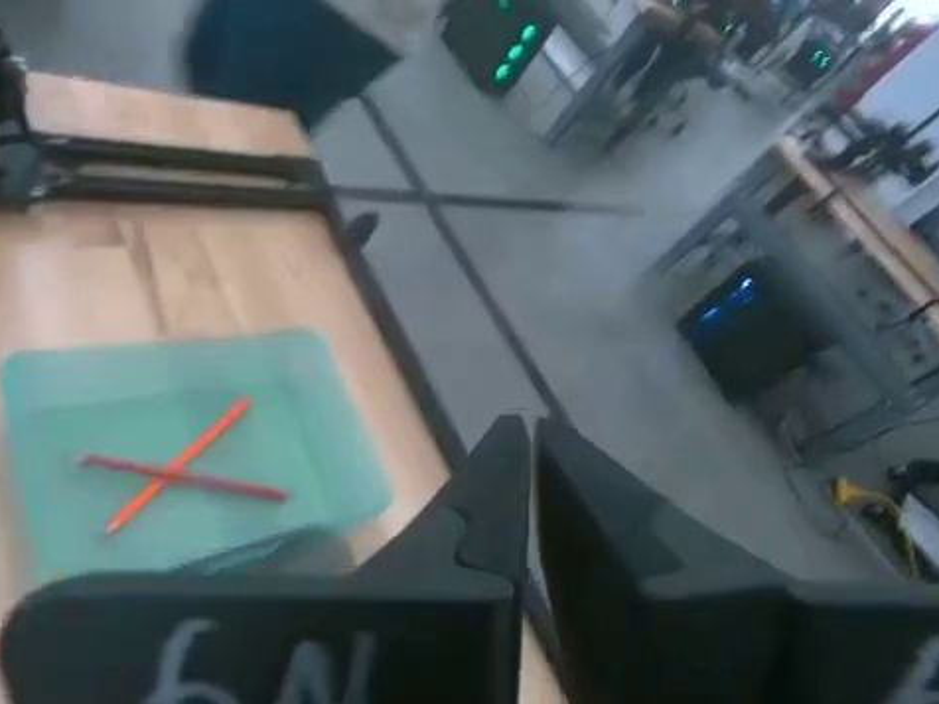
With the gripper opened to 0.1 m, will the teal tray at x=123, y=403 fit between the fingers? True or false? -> False
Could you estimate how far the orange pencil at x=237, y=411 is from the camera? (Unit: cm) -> Approx. 58 cm
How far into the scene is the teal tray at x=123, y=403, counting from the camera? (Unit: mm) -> Approx. 534 mm
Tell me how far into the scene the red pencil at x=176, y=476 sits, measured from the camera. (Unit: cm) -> Approx. 52 cm
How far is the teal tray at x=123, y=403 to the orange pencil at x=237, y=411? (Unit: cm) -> Approx. 9 cm
